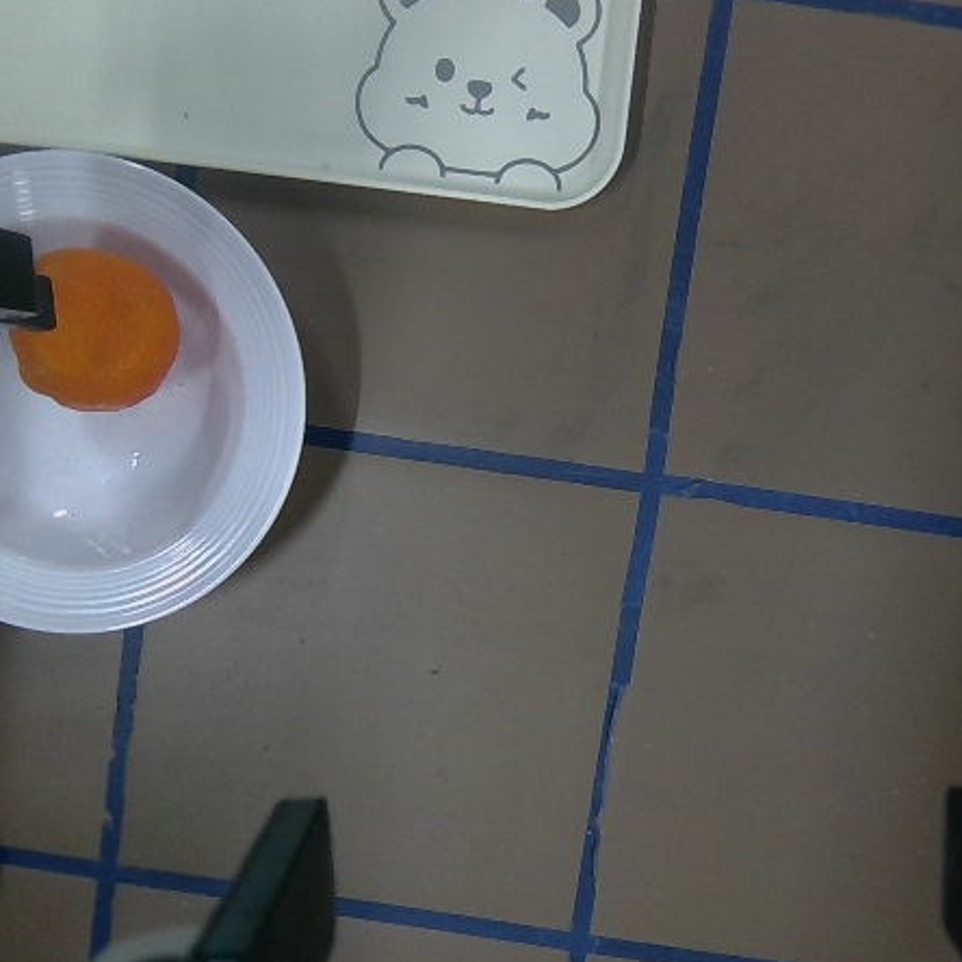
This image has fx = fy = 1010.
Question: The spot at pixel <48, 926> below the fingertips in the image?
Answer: Yes

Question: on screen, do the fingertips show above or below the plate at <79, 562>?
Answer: Below

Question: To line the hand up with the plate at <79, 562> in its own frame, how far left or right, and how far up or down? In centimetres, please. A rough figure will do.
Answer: Left: 24 cm and down: 3 cm

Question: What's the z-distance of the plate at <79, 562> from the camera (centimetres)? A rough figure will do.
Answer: 49 cm

